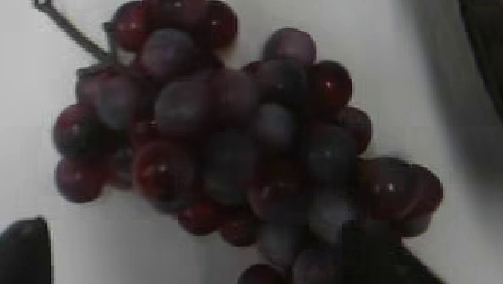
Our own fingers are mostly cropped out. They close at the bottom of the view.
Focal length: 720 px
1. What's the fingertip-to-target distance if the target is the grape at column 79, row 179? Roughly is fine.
Approximately 0.11 meters
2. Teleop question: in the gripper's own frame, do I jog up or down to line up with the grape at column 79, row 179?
Down
